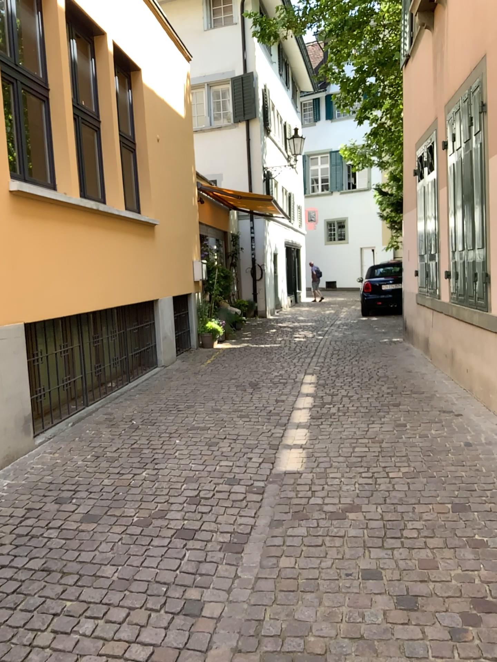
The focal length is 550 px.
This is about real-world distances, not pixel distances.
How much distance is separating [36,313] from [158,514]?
2120 mm

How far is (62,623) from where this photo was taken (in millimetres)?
2270

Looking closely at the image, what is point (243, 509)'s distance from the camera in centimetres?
327

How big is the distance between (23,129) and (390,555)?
13.0ft

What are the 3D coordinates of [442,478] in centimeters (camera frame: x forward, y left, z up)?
(349, -121, -94)

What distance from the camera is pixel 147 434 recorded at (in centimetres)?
465

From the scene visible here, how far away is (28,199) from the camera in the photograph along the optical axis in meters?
4.41

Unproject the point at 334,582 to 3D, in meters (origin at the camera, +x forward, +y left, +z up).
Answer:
(2.48, -0.38, -1.13)

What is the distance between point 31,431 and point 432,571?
10.5ft

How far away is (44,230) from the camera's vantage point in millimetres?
4555

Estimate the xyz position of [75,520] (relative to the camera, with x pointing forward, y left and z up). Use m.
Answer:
(3.17, 1.00, -1.09)

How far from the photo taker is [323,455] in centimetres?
409

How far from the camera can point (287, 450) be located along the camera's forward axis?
167 inches

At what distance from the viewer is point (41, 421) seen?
191 inches

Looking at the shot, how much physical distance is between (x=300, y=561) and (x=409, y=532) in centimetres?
61

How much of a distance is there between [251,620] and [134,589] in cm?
57

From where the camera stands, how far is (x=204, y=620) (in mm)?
2262
